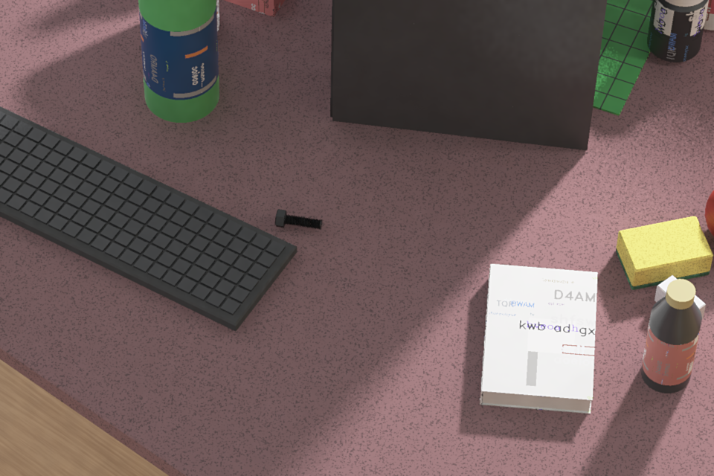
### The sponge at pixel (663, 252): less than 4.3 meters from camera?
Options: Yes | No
Yes

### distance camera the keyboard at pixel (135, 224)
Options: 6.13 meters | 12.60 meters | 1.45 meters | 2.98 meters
2.98 meters

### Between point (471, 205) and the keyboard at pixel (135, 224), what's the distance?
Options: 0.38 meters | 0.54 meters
0.38 meters

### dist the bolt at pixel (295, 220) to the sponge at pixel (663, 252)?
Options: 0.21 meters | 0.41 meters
0.41 meters

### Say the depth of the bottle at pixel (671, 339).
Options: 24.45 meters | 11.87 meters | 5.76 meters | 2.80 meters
2.80 meters

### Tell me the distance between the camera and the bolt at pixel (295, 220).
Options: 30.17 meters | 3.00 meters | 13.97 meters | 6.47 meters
3.00 meters

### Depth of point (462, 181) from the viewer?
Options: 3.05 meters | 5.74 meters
3.05 meters

